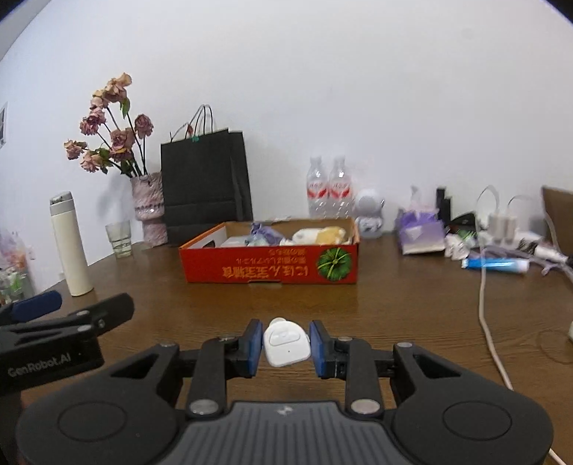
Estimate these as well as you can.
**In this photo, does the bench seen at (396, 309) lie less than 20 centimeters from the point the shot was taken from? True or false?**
false

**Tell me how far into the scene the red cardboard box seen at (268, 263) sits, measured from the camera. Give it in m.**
0.459 meters

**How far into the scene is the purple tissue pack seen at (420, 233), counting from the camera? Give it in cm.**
53.3 centimeters

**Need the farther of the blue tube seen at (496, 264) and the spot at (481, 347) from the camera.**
the blue tube seen at (496, 264)

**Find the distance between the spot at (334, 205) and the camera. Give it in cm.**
74.3 centimeters

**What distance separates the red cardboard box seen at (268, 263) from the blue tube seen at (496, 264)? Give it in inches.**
17.4 inches

